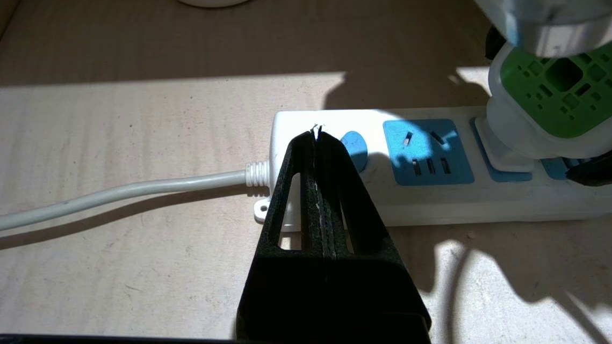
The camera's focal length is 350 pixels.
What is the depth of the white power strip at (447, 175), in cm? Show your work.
True size ≈ 5.4 cm
Edges: (446, 108), (449, 223)
Apparent size = sqrt((449 - 446)^2 + (223 - 108)^2) = 115 px
Depth = focal length * true size / apparent size = 350 * 5.4 / 115 = 16.4 cm
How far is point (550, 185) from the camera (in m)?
0.151
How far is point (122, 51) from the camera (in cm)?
23.7
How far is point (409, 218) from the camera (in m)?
0.154
